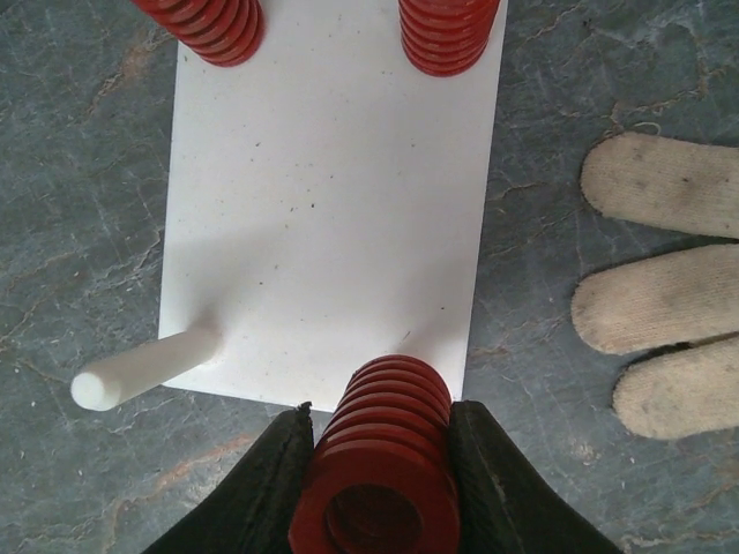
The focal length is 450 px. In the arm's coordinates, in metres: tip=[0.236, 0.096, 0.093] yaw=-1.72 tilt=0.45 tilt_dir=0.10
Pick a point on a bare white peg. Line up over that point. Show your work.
Bare white peg: at (144, 369)
Where the gripper would land: (370, 429)
Error right in the image ≈ -0.070 m
Error up in the image ≈ 0.005 m
Image right, in the arm's axes = (cos(yaw), sin(yaw)) = (cos(-1.72), sin(-1.72)) = (-0.149, -0.989)
Image up, in the arm's axes = (-sin(yaw), cos(yaw)) = (0.989, -0.149)
Move = error right × image right + error up × image up = -0.070 × (-0.149, -0.989) + 0.005 × (0.989, -0.149) = (0.015, 0.068) m
Goal = tip + move = (0.236, 0.096) + (0.015, 0.068) = (0.251, 0.164) m
Length of the move = √(0.015² + 0.068²) = 0.070 m
Lined up before the move (within 0.02 m)? 0.070 ≥ 0.02, so no
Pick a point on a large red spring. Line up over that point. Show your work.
Large red spring: at (387, 451)
Where the gripper would land: (370, 429)
Error right in the image ≈ 0.006 m
Error up in the image ≈ 0.003 m
Image right, in the arm's axes = (cos(yaw), sin(yaw)) = (cos(-1.72), sin(-1.72)) = (-0.149, -0.989)
Image up, in the arm's axes = (-sin(yaw), cos(yaw)) = (0.989, -0.149)
Move = error right × image right + error up × image up = 0.006 × (-0.149, -0.989) + 0.003 × (0.989, -0.149) = (0.002, -0.006) m
Goal = tip + move = (0.236, 0.096) + (0.002, -0.006) = (0.238, 0.090) m
Length of the move = √(0.002² + (-0.006)²) = 0.006 m
Lined up before the move (within 0.02 m)? 0.006 < 0.02, so yes
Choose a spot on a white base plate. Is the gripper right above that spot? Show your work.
White base plate: at (329, 196)
Where the gripper would land: (370, 429)
Error right in the image ≈ -0.025 m
Error up in the image ≈ 0.061 m
Image right, in the arm's axes = (cos(yaw), sin(yaw)) = (cos(-1.72), sin(-1.72)) = (-0.149, -0.989)
Image up, in the arm's axes = (-sin(yaw), cos(yaw)) = (0.989, -0.149)
Move = error right × image right + error up × image up = -0.025 × (-0.149, -0.989) + 0.061 × (0.989, -0.149) = (0.064, 0.016) m
Goal = tip + move = (0.236, 0.096) + (0.064, 0.016) = (0.300, 0.112) m
Length of the move = √(0.064² + 0.016²) = 0.066 m
Lined up (within 0.02 m)? 0.066 ≥ 0.02, so no
